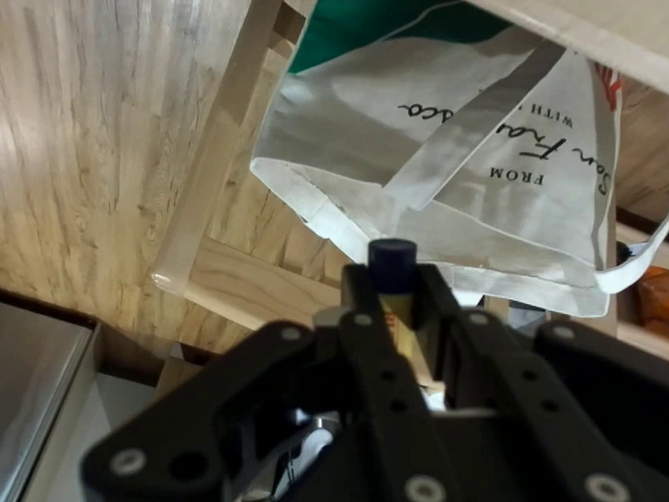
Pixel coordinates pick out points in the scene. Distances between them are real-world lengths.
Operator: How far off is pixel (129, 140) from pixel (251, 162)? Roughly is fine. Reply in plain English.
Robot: Between pixel (251, 162) and pixel (129, 140), the distance is 1.5m.
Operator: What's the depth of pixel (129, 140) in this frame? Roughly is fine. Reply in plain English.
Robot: Pixel (129, 140) appears at a camera distance of 1.7m.
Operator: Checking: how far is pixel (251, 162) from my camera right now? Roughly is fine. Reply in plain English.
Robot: The image puts pixel (251, 162) at a depth of 0.4m.
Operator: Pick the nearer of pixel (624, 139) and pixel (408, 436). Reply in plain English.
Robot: Of pixel (624, 139) and pixel (408, 436), nearest the camera position is pixel (408, 436).
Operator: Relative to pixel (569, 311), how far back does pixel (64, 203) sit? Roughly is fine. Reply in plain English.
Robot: Compared with pixel (569, 311), pixel (64, 203) is farther from the lens by 1.6m.
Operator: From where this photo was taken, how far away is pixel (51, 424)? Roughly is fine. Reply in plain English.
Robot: The distance from the camera to pixel (51, 424) comes out to 3.1m.
